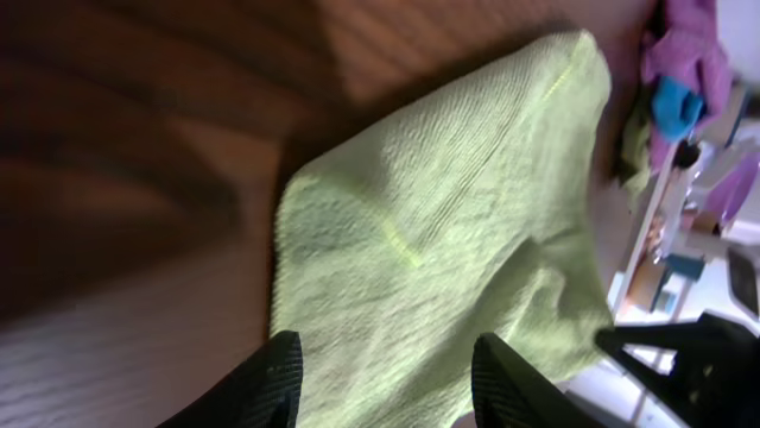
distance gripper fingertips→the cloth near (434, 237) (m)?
0.069 meters, roughly.
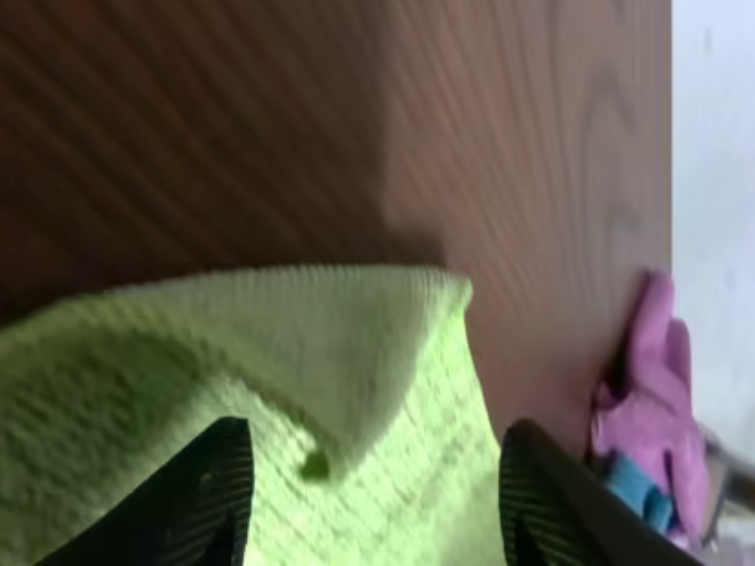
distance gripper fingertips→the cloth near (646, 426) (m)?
0.388 meters, roughly.
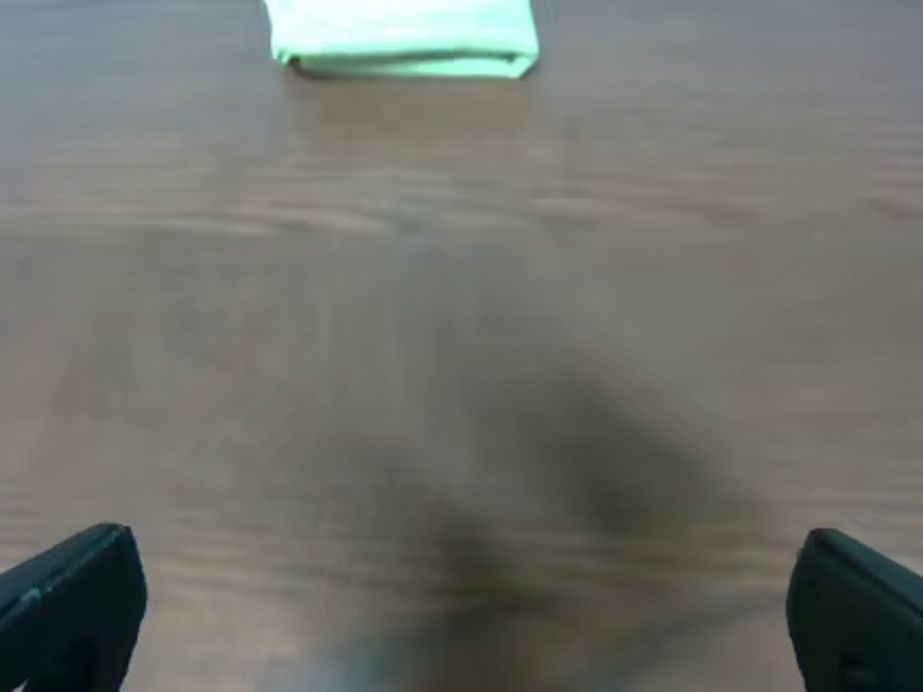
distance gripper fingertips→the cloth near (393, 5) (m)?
0.393 meters, roughly.
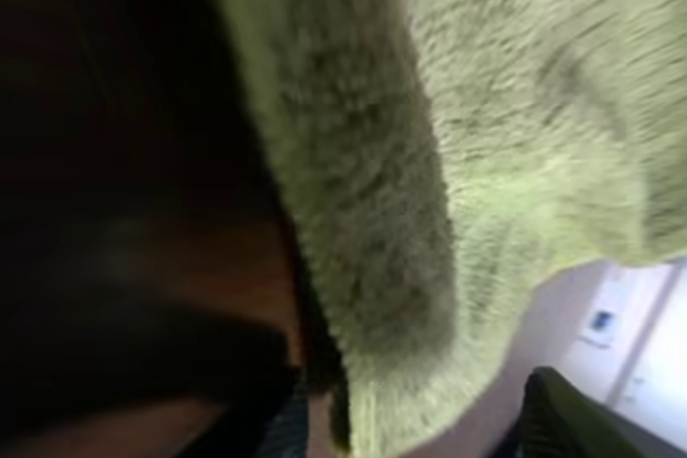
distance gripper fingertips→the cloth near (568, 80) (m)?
0.088 meters, roughly.
